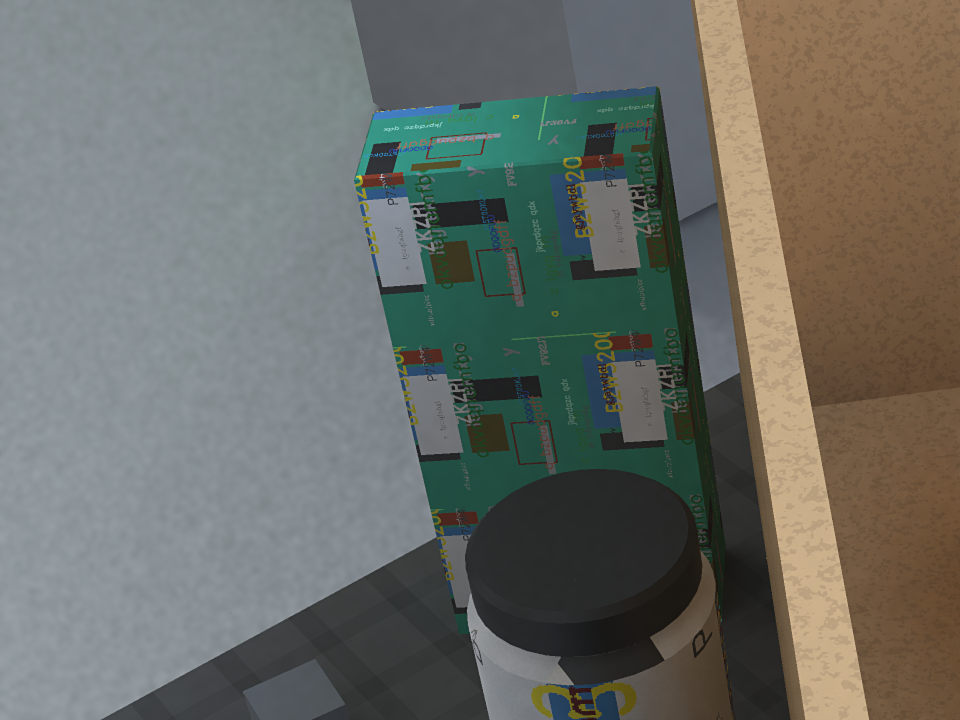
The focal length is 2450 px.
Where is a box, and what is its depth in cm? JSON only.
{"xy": [537, 303], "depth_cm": 69.7}
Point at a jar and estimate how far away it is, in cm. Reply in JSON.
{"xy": [595, 604], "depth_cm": 59.0}
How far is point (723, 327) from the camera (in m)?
2.32
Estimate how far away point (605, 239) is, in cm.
68.2
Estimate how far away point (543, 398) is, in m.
0.72
